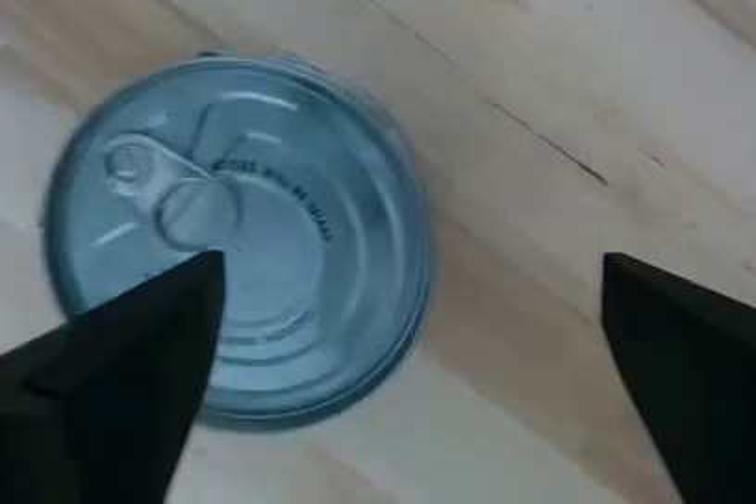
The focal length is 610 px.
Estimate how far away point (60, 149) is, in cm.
16.4
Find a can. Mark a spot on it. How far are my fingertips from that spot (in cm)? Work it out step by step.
Where the fingertips would meet: at (416, 275), depth ≈ 10.9 cm
Can: at (241, 160), depth ≈ 12.8 cm
Forward = object depth - fingertip depth = 12.8 - 10.9 = 1.9 cm
Right of the fingertips ≈ -3.5 cm
Down from the fingertips ≈ -2.1 cm
Total distance = √(forward² + right² + down²) = √(1.9² + (-3.5)² + (-2.1)²) = 4.5 cm
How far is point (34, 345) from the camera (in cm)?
6.9
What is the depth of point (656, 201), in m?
0.153
